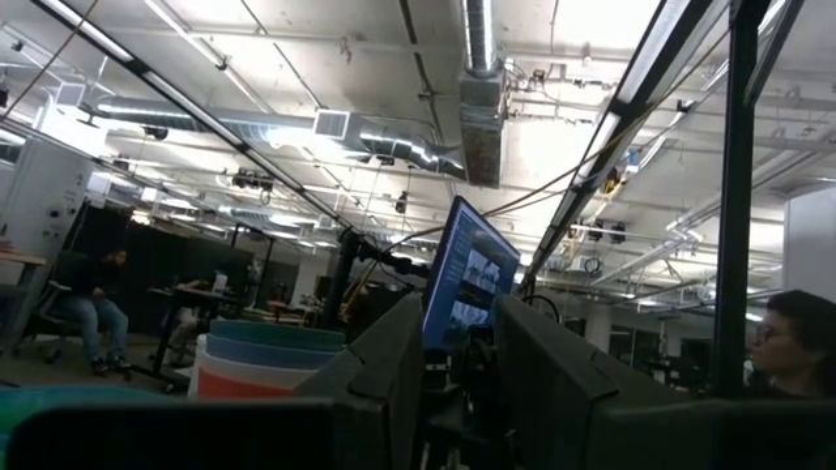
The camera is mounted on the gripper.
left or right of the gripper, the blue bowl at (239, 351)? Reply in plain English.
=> Horizontally, the blue bowl at (239, 351) is offset from the gripper to the left.
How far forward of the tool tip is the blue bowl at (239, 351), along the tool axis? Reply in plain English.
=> Along where the gripper points, the separation between its tips and the blue bowl at (239, 351) is 242 millimeters.
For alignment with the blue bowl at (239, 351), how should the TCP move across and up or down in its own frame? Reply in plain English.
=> The alignment correction needed for the blue bowl at (239, 351) in the gripper frame is 184 millimeters left and 182 millimeters down.
